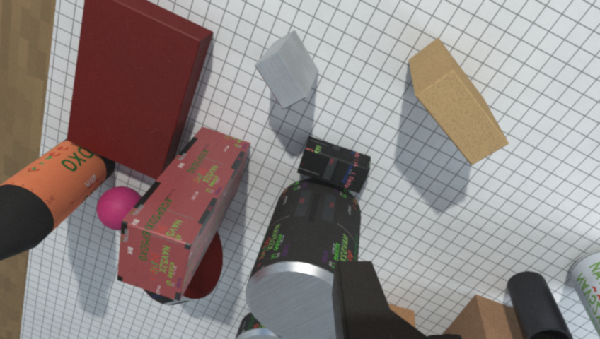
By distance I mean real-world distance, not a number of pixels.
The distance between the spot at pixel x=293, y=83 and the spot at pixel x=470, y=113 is 4.1 in.
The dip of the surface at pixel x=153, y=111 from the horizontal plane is 0 deg.
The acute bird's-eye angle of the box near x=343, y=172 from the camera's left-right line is 16 deg.
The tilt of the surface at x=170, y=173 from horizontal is 90 deg.
